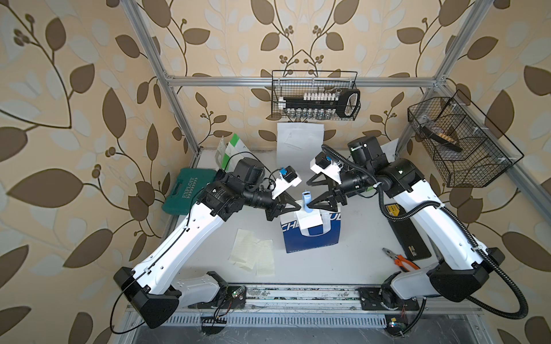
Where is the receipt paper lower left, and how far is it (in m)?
(262, 250), 0.870 m
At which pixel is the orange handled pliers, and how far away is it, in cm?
(397, 258), 82.7 cm
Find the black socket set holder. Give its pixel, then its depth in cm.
(344, 103), 85.6 cm
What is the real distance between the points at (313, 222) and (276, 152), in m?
0.52
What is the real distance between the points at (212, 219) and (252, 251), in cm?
48.4
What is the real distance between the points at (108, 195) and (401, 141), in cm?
134.1
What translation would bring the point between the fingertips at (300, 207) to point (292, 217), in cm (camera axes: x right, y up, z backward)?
-2.1, -3.1, -1.6
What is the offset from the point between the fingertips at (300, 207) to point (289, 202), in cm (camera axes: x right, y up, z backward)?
-3.2, 2.2, 4.2
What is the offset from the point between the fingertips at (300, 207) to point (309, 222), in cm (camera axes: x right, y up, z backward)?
3.0, -5.0, -2.7
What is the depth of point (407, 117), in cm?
89.2
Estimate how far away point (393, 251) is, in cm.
84.8
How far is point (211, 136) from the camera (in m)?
1.21
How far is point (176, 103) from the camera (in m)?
1.02
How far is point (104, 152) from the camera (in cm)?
65.0
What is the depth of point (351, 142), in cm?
53.3
